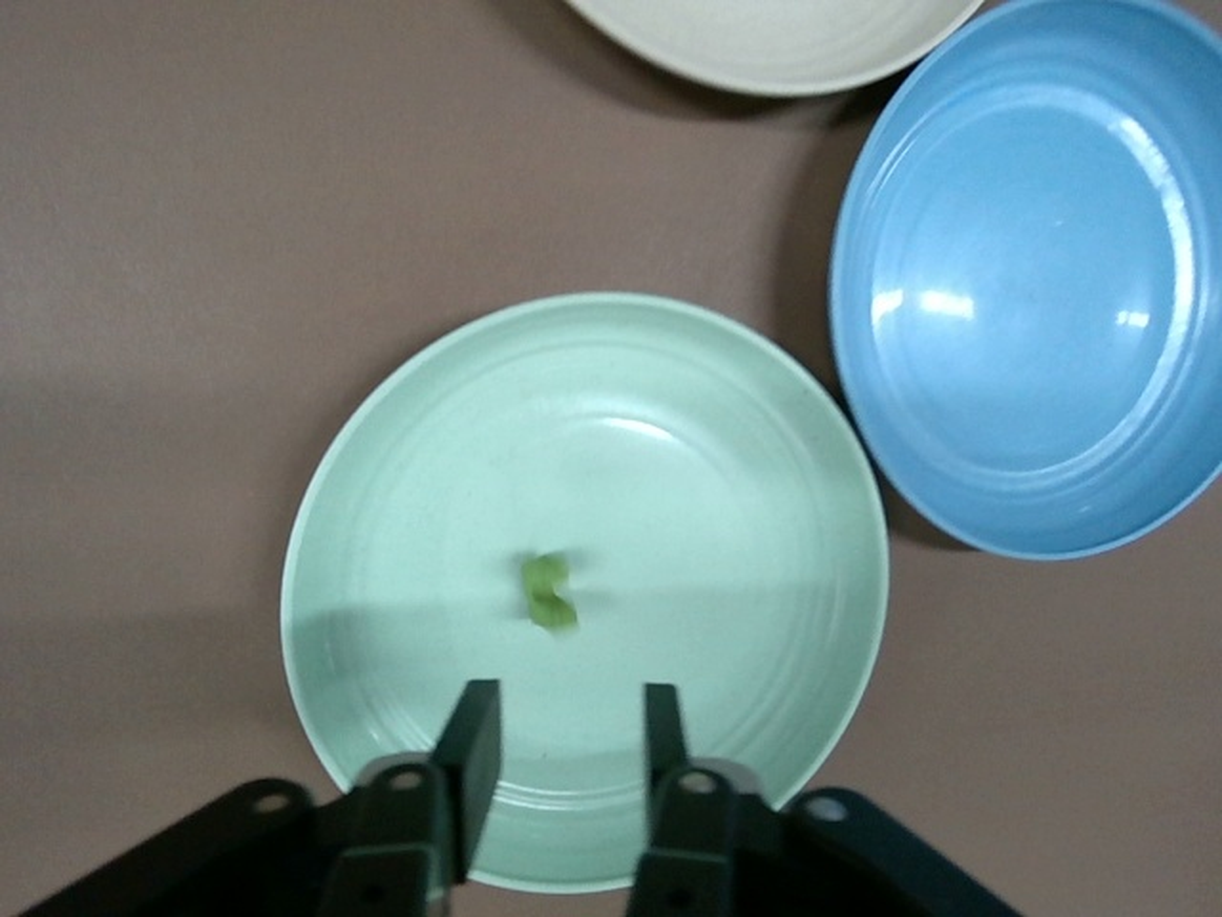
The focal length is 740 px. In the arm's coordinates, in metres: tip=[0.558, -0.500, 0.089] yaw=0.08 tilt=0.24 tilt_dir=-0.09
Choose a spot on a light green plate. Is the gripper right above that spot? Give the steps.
Light green plate: at (384, 497)
Spot straight below the gripper: (527, 622)
Offset right in the picture ~ -0.042 m
Offset up in the picture ~ 0.046 m
Picture right, in the arm's axes = (cos(yaw), sin(yaw)) = (cos(0.08), sin(0.08)) = (0.997, 0.080)
Picture up, in the arm's axes = (-sin(yaw), cos(yaw)) = (-0.080, 0.997)
Move = offset right * picture right + offset up * picture up = -0.042 * (0.997, 0.080) + 0.046 * (-0.080, 0.997) = (-0.046, 0.043) m
New position = tip + move = (0.558, -0.500) + (-0.046, 0.043) = (0.512, -0.457) m
Length of the move = sqrt((-0.046)**2 + 0.043**2) = 0.063 m
Lined up (within 0.02 m)? 0.063 >= 0.02, so no
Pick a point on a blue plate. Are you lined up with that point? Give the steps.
Blue plate: at (1146, 115)
Spot straight below the gripper: (527, 622)
Offset right in the picture ~ 0.228 m
Offset up in the picture ~ 0.170 m
Picture right, in the arm's axes = (cos(yaw), sin(yaw)) = (cos(0.08), sin(0.08)) = (0.997, 0.080)
Picture up, in the arm's axes = (-sin(yaw), cos(yaw)) = (-0.080, 0.997)
Move = offset right * picture right + offset up * picture up = 0.228 * (0.997, 0.080) + 0.170 * (-0.080, 0.997) = (0.214, 0.188) m
New position = tip + move = (0.558, -0.500) + (0.214, 0.188) = (0.772, -0.312) m
Length of the move = sqrt(0.214**2 + 0.188**2) = 0.285 m
Lined up (within 0.02 m)? 0.285 >= 0.02, so no
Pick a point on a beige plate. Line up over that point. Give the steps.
Beige plate: at (764, 58)
Spot straight below the gripper: (527, 622)
Offset right in the picture ~ 0.082 m
Offset up in the picture ~ 0.181 m
Picture right, in the arm's axes = (cos(yaw), sin(yaw)) = (cos(0.08), sin(0.08)) = (0.997, 0.080)
Picture up, in the arm's axes = (-sin(yaw), cos(yaw)) = (-0.080, 0.997)
Move = offset right * picture right + offset up * picture up = 0.082 * (0.997, 0.080) + 0.181 * (-0.080, 0.997) = (0.067, 0.187) m
New position = tip + move = (0.558, -0.500) + (0.067, 0.187) = (0.625, -0.313) m
Length of the move = sqrt(0.067**2 + 0.187**2) = 0.199 m
Lined up before moving (within 0.02 m)? 0.199 >= 0.02, so no
